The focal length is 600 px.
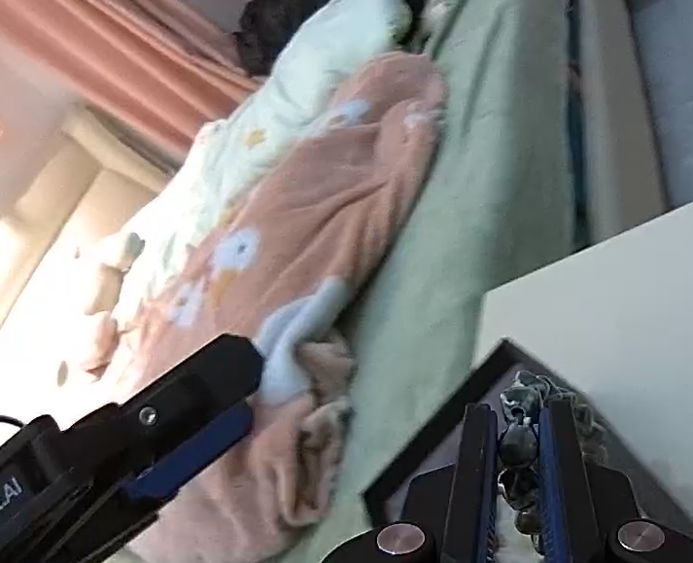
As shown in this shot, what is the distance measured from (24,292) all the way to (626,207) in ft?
6.81

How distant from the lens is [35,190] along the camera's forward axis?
2208mm

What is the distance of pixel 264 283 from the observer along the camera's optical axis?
0.56 meters

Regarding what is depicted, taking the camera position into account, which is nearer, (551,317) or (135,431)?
(135,431)

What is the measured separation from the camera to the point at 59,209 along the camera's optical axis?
2.25 m

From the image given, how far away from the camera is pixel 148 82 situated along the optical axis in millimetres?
2164

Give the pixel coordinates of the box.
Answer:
(426, 457)

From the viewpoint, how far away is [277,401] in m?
0.46

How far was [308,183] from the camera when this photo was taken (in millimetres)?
645

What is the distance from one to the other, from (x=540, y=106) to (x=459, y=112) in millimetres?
88

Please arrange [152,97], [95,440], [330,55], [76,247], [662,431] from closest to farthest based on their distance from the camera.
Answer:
[95,440] < [662,431] < [330,55] < [76,247] < [152,97]

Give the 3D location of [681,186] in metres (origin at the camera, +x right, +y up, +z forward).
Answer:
(0.550, 0.162, 0.876)

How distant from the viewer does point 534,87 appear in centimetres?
61.2

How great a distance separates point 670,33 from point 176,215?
1229mm

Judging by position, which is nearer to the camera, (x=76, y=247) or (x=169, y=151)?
(x=76, y=247)

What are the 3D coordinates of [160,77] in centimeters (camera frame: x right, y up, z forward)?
(-73.1, 73.7, 209.4)

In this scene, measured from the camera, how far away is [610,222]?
595 millimetres

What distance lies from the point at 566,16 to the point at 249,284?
620 mm
